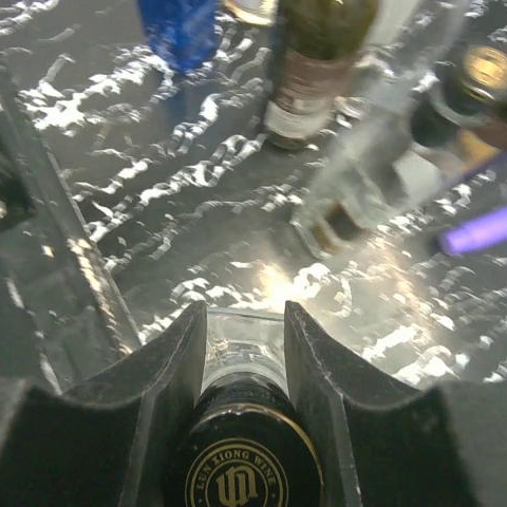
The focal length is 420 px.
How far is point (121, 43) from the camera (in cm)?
46.6
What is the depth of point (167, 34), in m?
0.408
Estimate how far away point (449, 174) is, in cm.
24.4
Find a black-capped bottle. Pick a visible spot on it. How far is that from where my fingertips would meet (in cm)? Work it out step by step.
Where the fingertips would meet: at (246, 312), depth ≈ 14.9 cm
Black-capped bottle: at (244, 453), depth ≈ 8.0 cm
Forward = object depth - fingertip depth = 8.0 - 14.9 = -6.9 cm
Right of the fingertips ≈ 0.0 cm
Down from the fingertips ≈ 1.8 cm
Distance = √(forward² + right² + down²) = √((-6.9)² + 0.0² + 1.8²) = 7.1 cm
